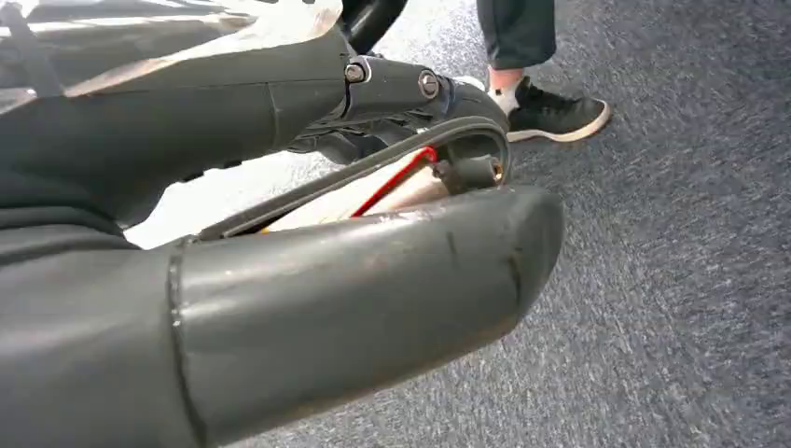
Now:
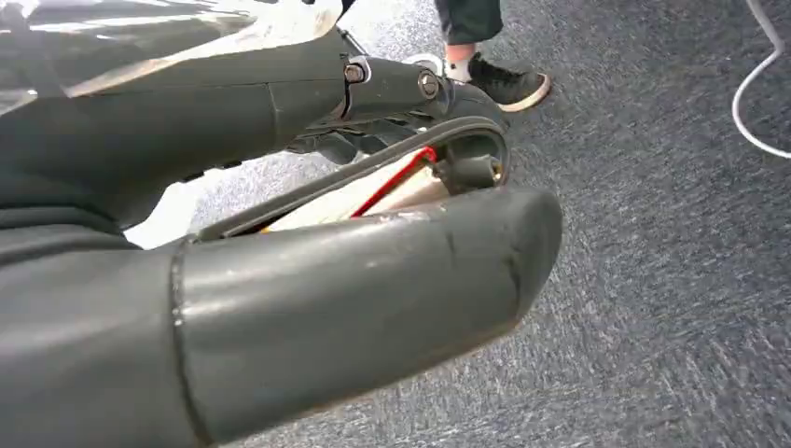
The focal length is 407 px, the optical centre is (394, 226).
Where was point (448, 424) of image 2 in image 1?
out of view
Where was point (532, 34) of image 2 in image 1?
[585, 53]
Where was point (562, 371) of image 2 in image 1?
out of view
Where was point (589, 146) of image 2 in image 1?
[662, 186]
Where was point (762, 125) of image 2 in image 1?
out of view
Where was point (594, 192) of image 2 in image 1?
[673, 244]
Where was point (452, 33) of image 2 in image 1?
[500, 57]
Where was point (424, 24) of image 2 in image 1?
[462, 42]
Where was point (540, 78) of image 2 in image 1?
[599, 106]
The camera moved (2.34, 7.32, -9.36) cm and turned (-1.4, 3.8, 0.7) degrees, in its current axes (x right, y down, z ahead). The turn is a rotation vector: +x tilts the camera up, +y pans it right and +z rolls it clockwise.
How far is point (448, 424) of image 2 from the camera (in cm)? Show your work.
Match in image 1: out of view, so can't triangulate
Depth by eye ≈ 68.7 cm
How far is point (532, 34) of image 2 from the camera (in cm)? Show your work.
Match in image 1: (585, 53)
Lens distortion: small
Without the rotation = (585, 53) rotated by (1.4, -3.8, -0.7) degrees = (553, 44)
Parallax in x = 553 − 532 = 21 px
Pixels from centre = 553 − 394 = 159 px
Depth = (focal length × move right − pixels from centre × move ahead) ÷ parallax = (407 × 2.34 − 159 × (-9.36)) ÷ 21 = (952.38 − (-1488.24)) ÷ 21 = 2440.62 ÷ 21 = 116.2 cm
